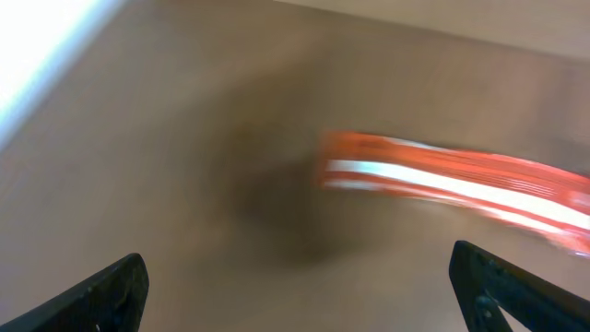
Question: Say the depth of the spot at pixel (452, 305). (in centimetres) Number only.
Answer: 19.6

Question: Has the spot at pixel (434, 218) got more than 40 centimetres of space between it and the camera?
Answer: nope

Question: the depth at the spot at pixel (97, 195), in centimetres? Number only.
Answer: 31.9

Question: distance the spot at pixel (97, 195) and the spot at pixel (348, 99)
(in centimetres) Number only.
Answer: 28.2

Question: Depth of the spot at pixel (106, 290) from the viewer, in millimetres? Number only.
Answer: 71

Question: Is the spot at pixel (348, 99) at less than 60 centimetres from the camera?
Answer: yep

